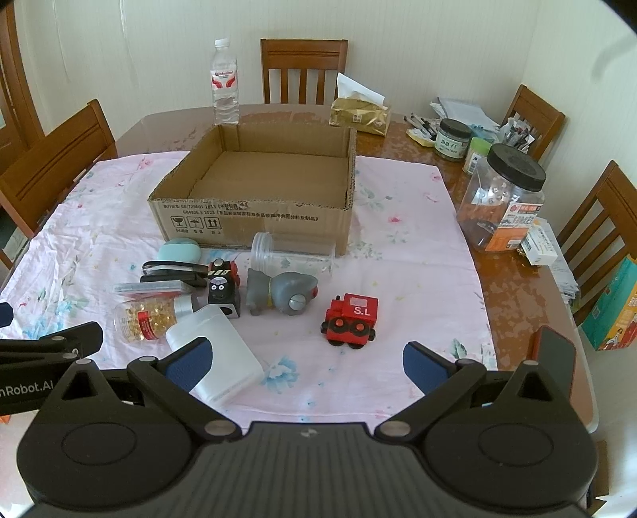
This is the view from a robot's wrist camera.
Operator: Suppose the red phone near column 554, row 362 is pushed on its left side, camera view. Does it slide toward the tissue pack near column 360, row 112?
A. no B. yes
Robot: A
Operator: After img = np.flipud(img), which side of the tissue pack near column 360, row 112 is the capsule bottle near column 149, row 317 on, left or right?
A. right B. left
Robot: B
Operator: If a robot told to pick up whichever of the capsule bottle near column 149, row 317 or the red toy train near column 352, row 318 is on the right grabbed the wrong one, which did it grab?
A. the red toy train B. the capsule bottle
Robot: B
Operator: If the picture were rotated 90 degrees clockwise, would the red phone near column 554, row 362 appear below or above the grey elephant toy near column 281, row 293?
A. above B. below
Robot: B
